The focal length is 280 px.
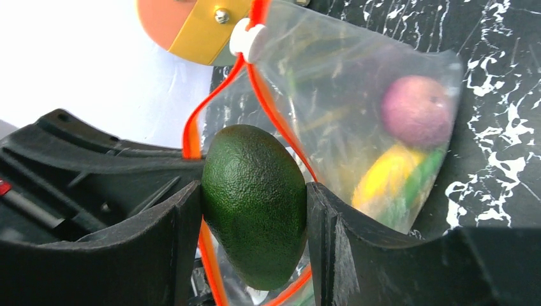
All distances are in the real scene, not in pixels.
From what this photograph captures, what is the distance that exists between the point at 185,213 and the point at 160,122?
620 millimetres

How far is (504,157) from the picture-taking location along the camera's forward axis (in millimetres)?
266

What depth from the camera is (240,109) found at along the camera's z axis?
0.595m

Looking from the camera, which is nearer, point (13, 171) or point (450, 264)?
point (450, 264)

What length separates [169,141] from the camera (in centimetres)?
69.4

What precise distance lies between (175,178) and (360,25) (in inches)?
13.88

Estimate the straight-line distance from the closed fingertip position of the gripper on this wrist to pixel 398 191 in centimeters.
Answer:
20.7

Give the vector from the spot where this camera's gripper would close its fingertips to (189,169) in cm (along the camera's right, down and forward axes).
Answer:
(-4.2, -0.9, 2.3)

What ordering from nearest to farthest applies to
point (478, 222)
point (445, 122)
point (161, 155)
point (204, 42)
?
point (161, 155), point (478, 222), point (445, 122), point (204, 42)

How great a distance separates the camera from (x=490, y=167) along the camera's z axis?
0.896ft

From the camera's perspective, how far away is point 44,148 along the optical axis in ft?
0.480

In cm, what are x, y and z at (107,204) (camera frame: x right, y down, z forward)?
(-10.0, 3.0, 16.8)

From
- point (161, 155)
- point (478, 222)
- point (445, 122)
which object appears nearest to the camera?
point (161, 155)

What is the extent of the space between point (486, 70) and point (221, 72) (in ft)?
1.729

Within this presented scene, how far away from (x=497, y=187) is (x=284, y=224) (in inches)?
10.16

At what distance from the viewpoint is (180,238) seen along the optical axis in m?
0.099

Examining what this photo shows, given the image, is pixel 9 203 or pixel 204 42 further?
pixel 204 42

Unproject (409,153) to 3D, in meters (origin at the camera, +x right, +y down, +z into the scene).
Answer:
(0.151, -0.002, 0.300)

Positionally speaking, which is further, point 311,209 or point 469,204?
point 469,204

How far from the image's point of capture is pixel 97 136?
17.8cm

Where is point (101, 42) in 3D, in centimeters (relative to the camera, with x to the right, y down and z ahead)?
(-34.8, -23.3, 56.1)

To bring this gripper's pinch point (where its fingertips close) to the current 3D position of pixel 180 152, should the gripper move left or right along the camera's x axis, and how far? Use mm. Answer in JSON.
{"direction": "left", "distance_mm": 51}

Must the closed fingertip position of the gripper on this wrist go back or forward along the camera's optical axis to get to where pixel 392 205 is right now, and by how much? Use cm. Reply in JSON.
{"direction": "forward", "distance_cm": 14.5}

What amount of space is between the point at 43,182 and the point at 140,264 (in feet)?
0.391

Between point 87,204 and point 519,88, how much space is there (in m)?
0.371

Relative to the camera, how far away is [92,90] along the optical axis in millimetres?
568

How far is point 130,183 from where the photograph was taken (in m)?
0.167
